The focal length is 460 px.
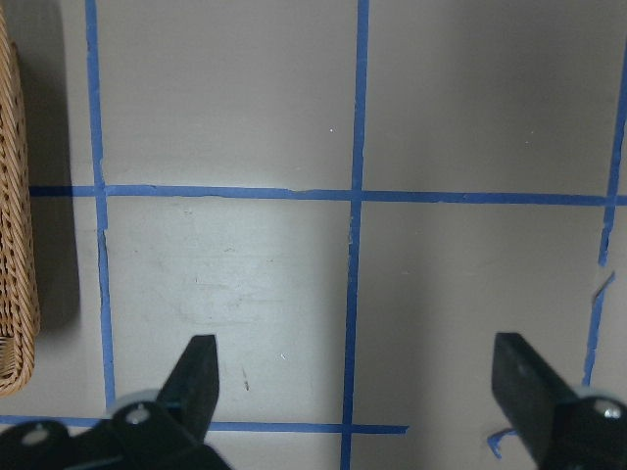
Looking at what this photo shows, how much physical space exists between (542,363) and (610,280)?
38.5 centimetres

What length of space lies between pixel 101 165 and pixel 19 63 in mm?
112

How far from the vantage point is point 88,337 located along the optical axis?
445 mm

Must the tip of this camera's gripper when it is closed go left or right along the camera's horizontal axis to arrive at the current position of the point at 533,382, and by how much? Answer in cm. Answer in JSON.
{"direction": "right", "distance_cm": 4.2}

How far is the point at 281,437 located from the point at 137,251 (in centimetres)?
23.4

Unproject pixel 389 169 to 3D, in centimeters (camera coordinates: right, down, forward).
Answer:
(6.2, -5.8, 42.0)

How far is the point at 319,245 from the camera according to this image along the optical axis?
0.431 m

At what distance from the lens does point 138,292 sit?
0.438 m

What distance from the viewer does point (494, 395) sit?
5.68 inches

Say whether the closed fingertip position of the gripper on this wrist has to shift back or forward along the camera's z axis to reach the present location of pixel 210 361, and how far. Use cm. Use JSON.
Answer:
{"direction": "back", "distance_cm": 2.3}

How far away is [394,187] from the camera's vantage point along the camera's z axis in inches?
16.64

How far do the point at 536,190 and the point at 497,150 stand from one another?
0.174 feet

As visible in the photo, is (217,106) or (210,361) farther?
(217,106)

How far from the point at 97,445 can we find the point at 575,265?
0.446 m

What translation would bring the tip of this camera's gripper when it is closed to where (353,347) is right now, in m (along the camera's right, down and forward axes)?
(0.019, 0.073, 0.289)

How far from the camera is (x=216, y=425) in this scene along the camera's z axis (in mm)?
461

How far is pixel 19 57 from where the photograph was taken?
1.317 ft

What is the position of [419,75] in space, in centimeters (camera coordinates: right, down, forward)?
(8.7, -14.0, 40.6)

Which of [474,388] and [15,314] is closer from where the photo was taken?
[15,314]

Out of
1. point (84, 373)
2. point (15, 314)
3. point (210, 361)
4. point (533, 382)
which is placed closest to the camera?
point (533, 382)

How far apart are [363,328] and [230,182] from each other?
188 millimetres

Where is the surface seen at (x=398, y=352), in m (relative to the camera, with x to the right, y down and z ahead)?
(0.075, 0.116, 0.449)

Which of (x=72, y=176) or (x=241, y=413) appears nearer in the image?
(x=72, y=176)

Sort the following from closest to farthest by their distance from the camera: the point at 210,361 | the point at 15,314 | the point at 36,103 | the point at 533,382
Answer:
1. the point at 533,382
2. the point at 210,361
3. the point at 15,314
4. the point at 36,103

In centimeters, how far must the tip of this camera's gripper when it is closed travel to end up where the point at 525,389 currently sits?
5.7

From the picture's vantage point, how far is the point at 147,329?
444 mm

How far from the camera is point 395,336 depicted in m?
0.446
